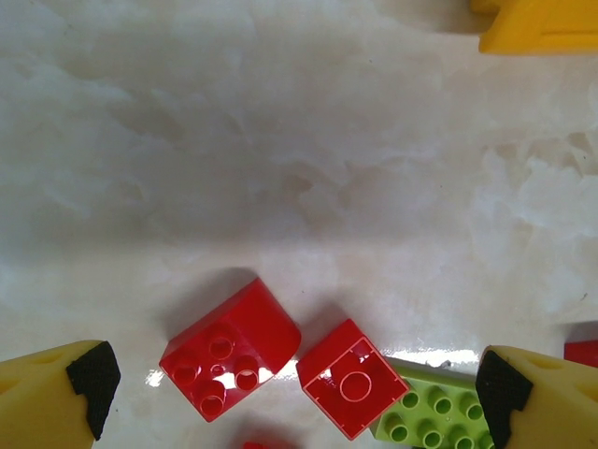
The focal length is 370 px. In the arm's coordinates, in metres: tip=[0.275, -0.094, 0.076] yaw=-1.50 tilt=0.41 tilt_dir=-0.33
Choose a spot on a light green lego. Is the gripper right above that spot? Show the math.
Light green lego: at (425, 421)
Spot straight below the gripper: (272, 299)
Offset right in the picture ≈ 0.068 m
Offset up in the picture ≈ -0.057 m
Picture right, in the arm's axes = (cos(yaw), sin(yaw)) = (cos(-1.50), sin(-1.50)) = (0.071, -0.997)
Picture up, in the arm's axes = (-sin(yaw), cos(yaw)) = (0.997, 0.071)
Move = offset right × picture right + offset up × picture up = 0.068 × (0.071, -0.997) + (-0.057) × (0.997, 0.071) = (-0.052, -0.072) m
Goal = tip + move = (0.275, -0.094) + (-0.052, -0.072) = (0.223, -0.166) m
Distance to move = √((-0.052)² + (-0.072)²) = 0.089 m
Lined up (within 0.02 m)? 0.089 ≥ 0.02, so no
